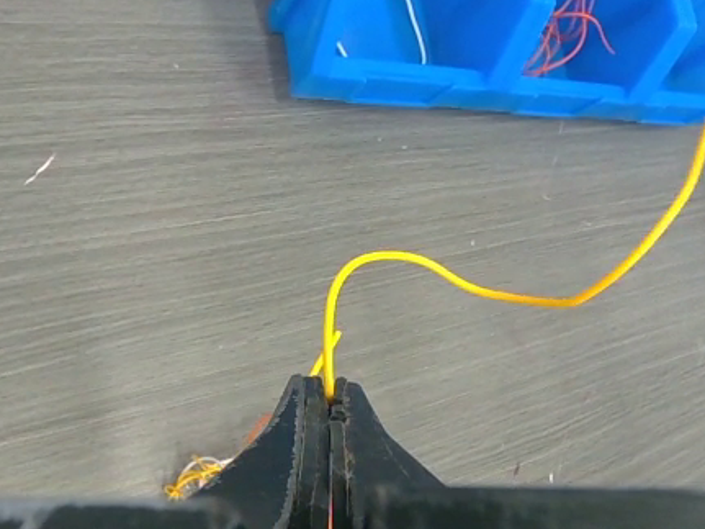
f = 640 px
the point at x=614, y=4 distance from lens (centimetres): 55.3
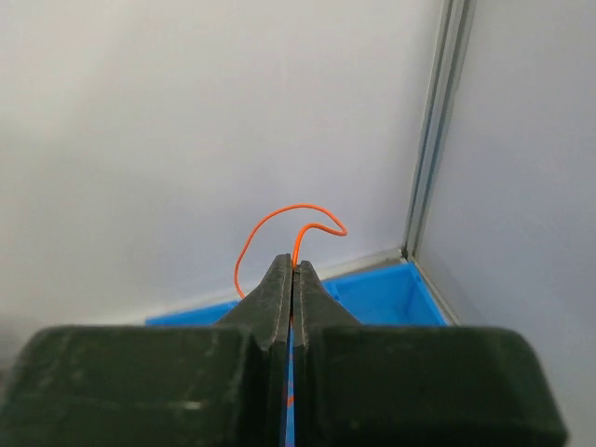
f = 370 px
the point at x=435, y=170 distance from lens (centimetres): 66.3
